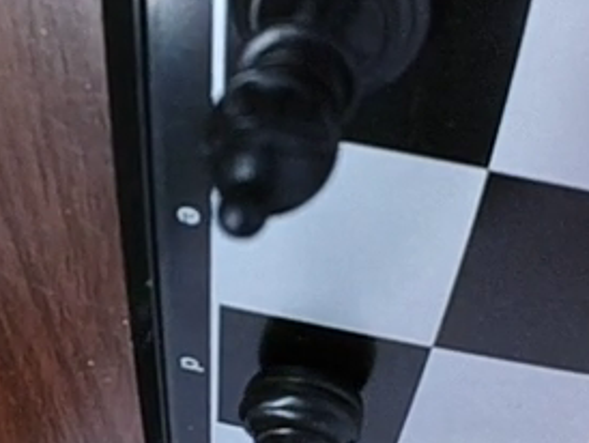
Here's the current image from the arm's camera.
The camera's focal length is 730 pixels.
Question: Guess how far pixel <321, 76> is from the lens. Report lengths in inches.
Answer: approximately 2.1in

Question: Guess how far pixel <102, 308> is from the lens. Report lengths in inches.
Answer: approximately 5.5in

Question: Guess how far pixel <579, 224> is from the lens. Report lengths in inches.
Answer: approximately 3.3in

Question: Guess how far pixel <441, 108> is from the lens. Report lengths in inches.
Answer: approximately 3.1in

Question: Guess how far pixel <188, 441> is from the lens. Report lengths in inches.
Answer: approximately 5.2in

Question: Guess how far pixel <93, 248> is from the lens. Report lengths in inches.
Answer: approximately 5.1in

